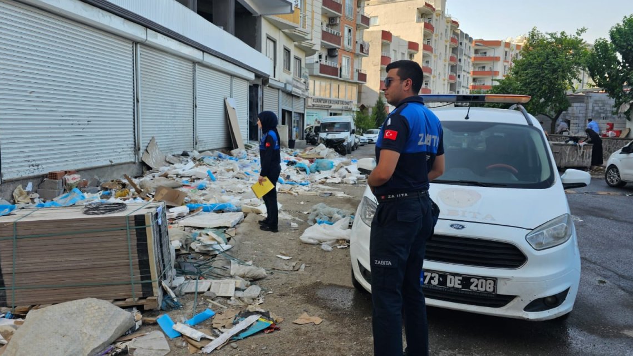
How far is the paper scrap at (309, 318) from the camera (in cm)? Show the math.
Opposite edges: (293, 320), (322, 320)
Actual size ≈ 25.6 cm
Size in the image = 322 - 293 = 29 px
Focal length ≈ 440 px
Distance from the camera = focal length · actual size / size in the image = 440 · 25.6 / 29 = 388.4 cm
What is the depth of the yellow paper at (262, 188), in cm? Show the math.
Opposite edges: (254, 194), (271, 181)
Actual size ≈ 30.3 cm
Size in the image = √((271 - 254)² + (194 - 181)²) = 21 px
Distance from the camera = focal length · actual size / size in the image = 440 · 30.3 / 21 = 634.9 cm
